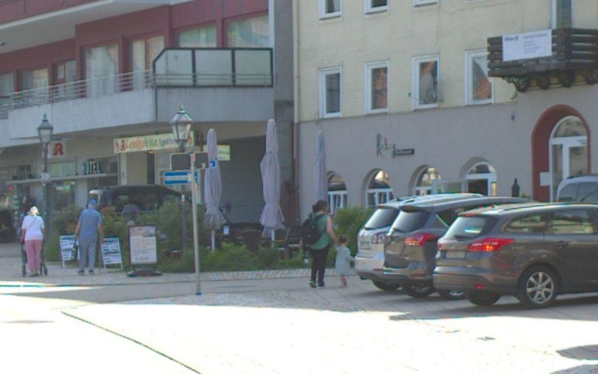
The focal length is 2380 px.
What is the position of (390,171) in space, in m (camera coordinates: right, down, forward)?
(2.59, -0.44, 67.69)

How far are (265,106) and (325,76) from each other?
2.38 meters

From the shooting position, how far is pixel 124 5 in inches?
3141

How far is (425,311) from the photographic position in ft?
114

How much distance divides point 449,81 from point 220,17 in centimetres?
1498

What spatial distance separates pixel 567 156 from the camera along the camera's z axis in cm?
6105

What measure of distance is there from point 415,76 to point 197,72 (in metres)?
7.72

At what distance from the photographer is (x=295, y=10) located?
239 ft

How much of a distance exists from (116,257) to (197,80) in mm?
16376

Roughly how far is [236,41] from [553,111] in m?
18.6

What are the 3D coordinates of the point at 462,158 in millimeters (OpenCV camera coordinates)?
(4416, -773, 64605)

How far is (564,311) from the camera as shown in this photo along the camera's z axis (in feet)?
109

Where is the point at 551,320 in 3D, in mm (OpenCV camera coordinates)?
(3375, 1783, 31915)

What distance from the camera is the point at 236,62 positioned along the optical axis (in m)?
71.9

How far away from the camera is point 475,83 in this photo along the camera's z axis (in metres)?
64.2

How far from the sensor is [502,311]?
112 feet

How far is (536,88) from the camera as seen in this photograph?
61.8 metres
